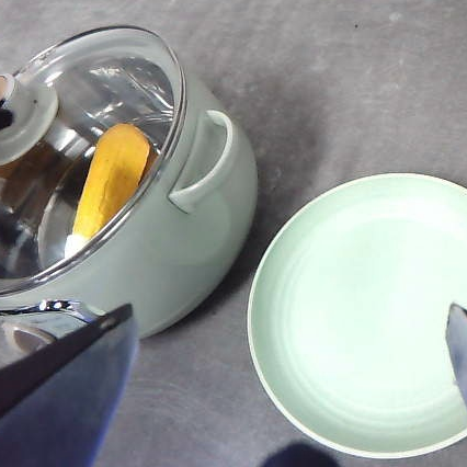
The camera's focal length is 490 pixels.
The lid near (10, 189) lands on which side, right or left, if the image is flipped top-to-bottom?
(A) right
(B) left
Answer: (B)
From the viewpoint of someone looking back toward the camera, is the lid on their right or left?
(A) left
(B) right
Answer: (B)
